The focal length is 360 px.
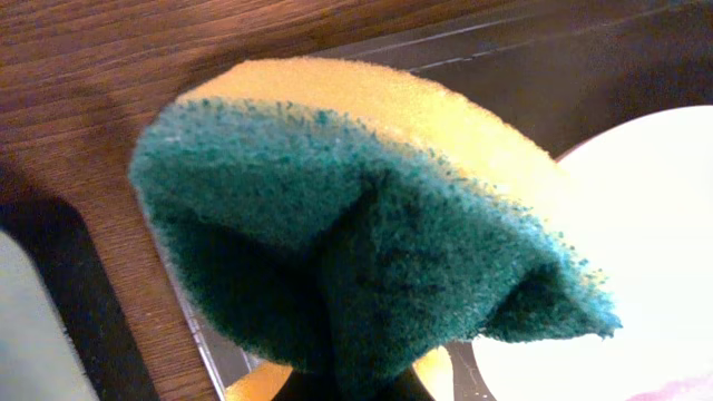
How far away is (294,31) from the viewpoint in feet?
0.516

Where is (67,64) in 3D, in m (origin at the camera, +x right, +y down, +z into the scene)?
(-0.128, -0.060, 0.158)

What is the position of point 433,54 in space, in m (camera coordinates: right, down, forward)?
(0.034, -0.066, 0.160)

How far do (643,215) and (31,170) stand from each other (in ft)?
0.975

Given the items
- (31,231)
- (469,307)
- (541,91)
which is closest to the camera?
(469,307)

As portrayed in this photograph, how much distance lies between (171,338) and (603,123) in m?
0.249

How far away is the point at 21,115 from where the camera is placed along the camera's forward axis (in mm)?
162

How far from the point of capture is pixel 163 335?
7.72 inches

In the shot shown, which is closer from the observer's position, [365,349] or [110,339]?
[365,349]

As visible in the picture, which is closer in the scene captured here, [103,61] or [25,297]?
[103,61]

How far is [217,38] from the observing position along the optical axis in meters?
0.157

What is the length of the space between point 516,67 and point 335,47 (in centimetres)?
8.3

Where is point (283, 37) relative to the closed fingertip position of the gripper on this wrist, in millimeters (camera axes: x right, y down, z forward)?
(-32, -106, 63)

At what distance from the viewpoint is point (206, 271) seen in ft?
0.221

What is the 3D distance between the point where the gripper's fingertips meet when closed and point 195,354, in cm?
14.8

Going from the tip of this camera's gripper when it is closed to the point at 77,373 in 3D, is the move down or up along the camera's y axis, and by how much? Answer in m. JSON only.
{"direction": "down", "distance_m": 0.062}

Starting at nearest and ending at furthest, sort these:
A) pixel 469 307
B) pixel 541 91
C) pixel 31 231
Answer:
pixel 469 307
pixel 31 231
pixel 541 91

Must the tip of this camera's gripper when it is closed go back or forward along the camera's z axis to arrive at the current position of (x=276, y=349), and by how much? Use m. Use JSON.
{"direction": "back", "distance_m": 0.025}

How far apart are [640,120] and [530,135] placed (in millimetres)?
45

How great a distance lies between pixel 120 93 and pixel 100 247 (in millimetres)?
78

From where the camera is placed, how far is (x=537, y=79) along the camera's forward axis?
16.6 centimetres

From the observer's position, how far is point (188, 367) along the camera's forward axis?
0.665 feet

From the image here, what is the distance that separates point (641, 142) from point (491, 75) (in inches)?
2.98

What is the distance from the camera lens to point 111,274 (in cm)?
18.5

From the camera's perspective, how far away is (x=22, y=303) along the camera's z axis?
0.608 feet

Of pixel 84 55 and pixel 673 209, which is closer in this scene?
pixel 84 55

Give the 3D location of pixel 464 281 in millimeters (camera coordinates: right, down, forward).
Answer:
(17, 13, 59)
